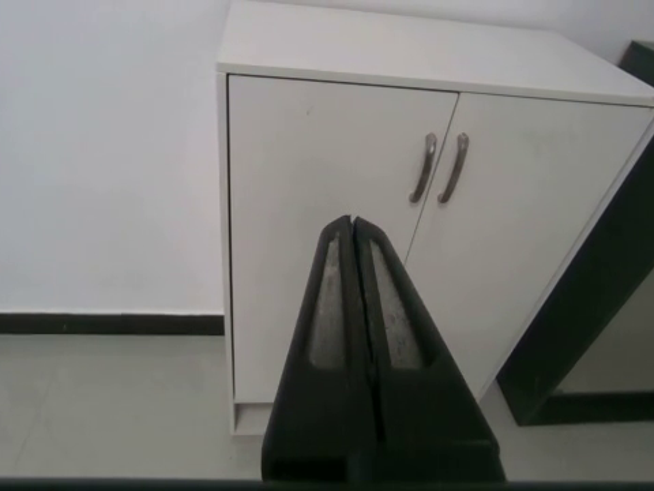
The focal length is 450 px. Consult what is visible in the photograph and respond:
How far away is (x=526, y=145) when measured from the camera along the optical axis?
0.550 metres

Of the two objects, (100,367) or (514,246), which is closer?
(514,246)

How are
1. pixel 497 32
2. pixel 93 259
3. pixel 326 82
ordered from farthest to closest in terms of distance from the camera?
pixel 93 259 → pixel 497 32 → pixel 326 82

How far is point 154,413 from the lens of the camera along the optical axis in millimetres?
975

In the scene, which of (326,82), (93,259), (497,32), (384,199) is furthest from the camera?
(93,259)

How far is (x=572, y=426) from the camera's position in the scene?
43.45 inches

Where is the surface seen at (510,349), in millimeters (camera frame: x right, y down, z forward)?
(346, 197, 845)

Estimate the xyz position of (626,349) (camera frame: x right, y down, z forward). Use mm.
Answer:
(604, 211, 904)

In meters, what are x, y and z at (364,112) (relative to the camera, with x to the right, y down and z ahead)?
(0.040, -0.145, 0.488)

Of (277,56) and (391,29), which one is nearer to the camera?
(277,56)

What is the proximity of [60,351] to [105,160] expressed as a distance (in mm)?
532

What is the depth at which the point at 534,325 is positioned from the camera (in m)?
1.013

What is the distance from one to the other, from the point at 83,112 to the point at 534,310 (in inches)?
33.32

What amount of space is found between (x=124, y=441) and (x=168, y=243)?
432mm

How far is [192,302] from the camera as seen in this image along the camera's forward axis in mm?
1073

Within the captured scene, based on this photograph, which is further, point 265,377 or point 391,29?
point 265,377

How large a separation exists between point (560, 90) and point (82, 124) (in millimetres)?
739

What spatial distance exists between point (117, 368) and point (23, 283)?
0.938 ft

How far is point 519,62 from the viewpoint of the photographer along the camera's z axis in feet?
1.889

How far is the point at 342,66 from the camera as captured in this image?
466 millimetres

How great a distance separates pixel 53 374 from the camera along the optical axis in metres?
1.008

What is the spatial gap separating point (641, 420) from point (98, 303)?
54.63 inches

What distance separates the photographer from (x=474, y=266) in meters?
0.680
